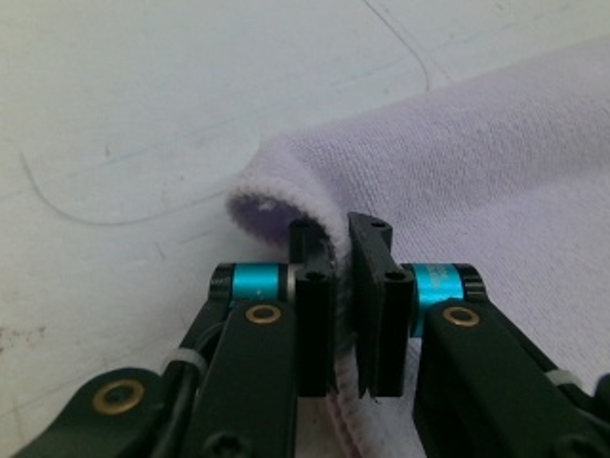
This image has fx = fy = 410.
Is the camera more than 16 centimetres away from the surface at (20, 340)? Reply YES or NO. NO
